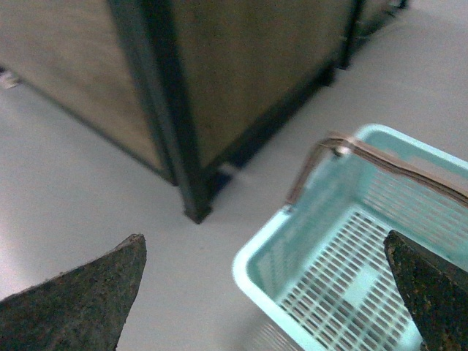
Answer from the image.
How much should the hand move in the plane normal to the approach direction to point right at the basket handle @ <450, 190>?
right: 17.8 centimetres, then down: 6.7 centimetres

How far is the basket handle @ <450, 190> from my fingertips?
23.1 centimetres

